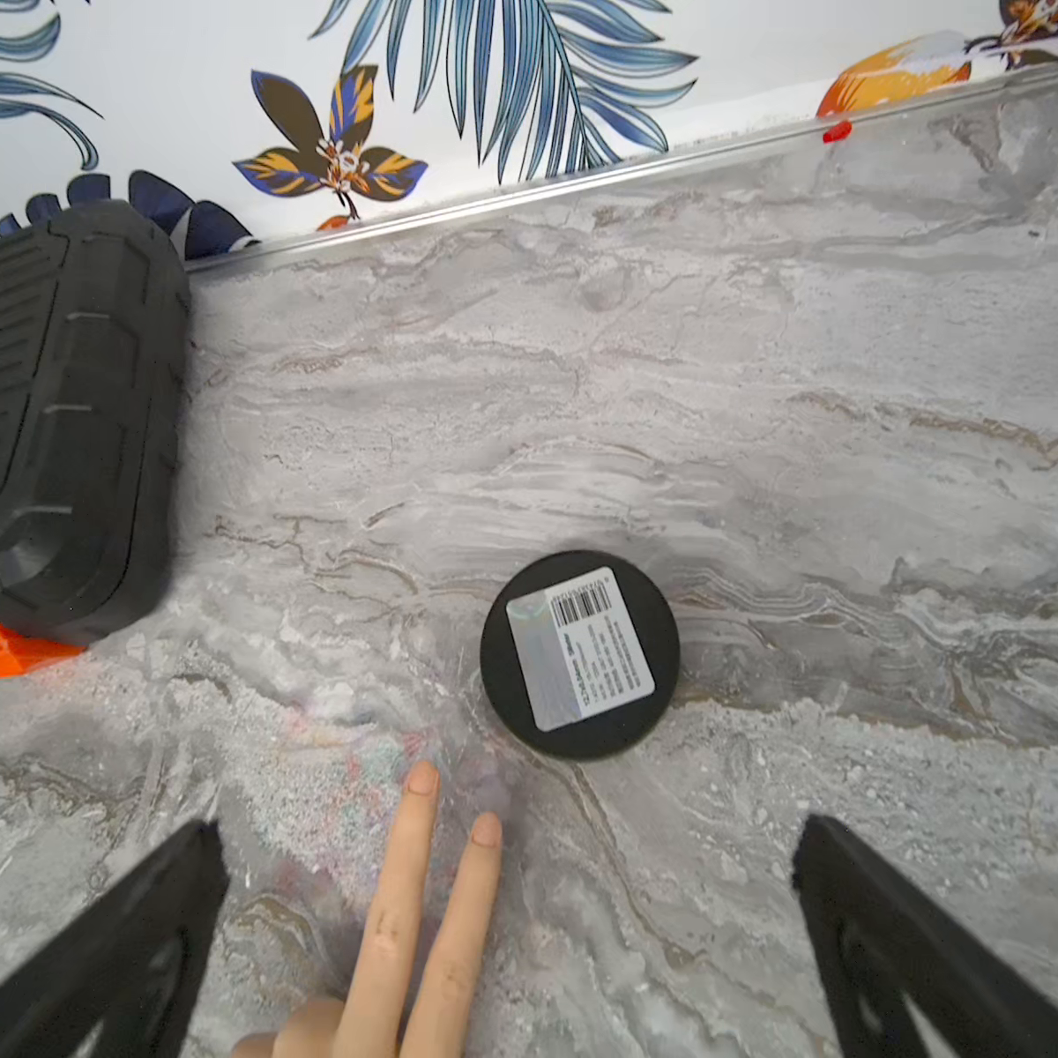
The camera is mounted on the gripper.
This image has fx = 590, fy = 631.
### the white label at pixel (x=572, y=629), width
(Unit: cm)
4.9

